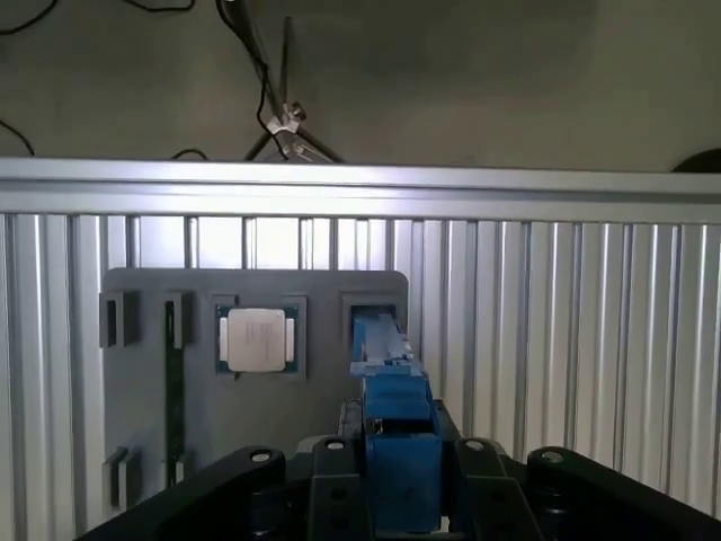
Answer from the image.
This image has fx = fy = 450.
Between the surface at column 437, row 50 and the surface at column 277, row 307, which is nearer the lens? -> the surface at column 277, row 307
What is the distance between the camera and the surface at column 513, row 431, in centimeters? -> about 33.1 cm
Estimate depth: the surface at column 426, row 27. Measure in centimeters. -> about 113.3 cm
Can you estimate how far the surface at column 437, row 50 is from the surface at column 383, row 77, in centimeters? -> about 16.0 cm
